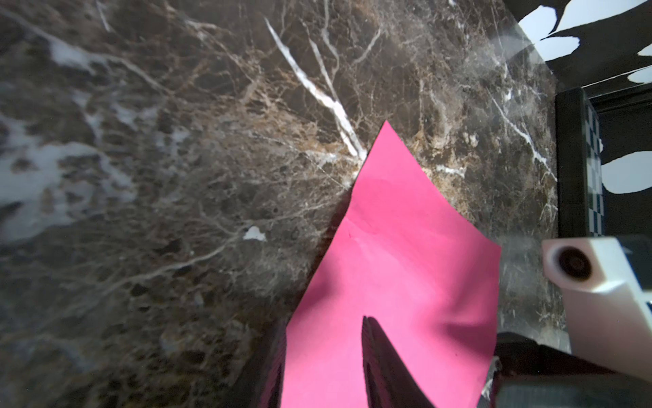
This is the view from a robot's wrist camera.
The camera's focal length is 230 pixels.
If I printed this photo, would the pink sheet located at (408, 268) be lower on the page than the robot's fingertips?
no
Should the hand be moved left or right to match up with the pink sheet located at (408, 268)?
right
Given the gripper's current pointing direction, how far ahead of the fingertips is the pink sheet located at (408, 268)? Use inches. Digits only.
1.7
